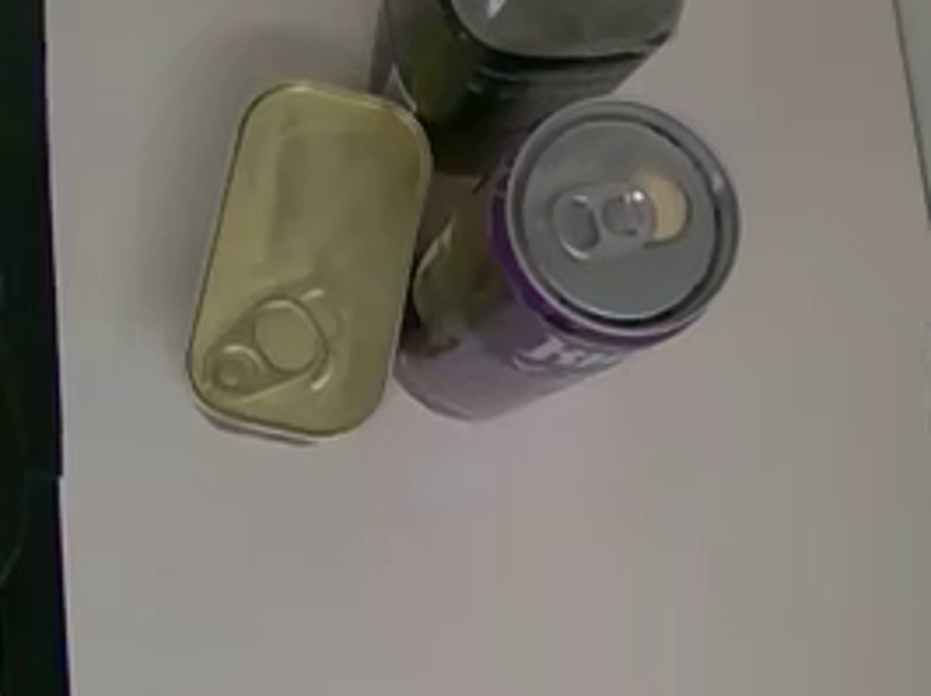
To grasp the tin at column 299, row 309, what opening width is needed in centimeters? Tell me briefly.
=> 5.4 centimeters wide.
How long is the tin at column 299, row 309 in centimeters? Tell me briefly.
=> About 10.1 centimeters.
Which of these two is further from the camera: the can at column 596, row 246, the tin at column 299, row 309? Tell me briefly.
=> The tin, I'd say.
